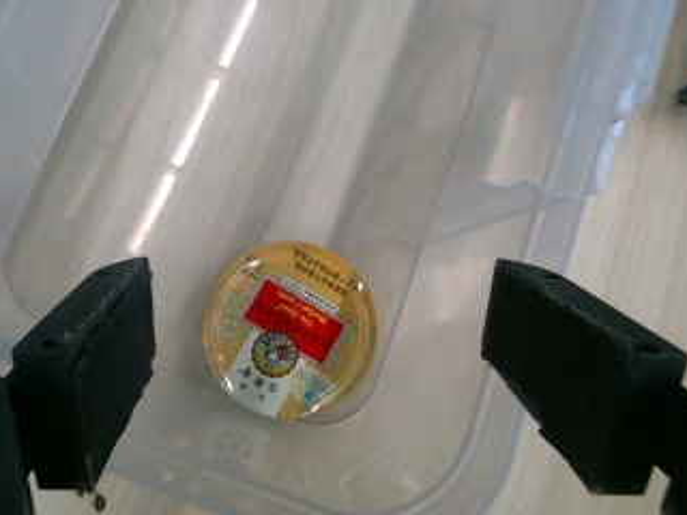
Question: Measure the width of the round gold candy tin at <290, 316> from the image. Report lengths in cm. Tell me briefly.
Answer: The round gold candy tin at <290, 316> measures 6.9 cm across.

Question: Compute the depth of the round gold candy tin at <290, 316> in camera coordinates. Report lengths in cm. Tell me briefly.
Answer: The round gold candy tin at <290, 316> is at a depth of 18.5 cm.

